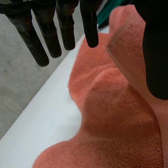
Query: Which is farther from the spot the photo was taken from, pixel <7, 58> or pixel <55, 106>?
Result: Pixel <7, 58>
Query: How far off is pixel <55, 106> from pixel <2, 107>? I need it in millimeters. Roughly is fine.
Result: 286 mm
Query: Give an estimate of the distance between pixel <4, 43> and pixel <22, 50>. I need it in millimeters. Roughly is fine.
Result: 74 mm
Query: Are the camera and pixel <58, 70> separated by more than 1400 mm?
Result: No
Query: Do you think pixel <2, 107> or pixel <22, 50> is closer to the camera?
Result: Pixel <2, 107>
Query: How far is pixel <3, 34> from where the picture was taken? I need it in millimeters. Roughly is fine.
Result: 576 mm
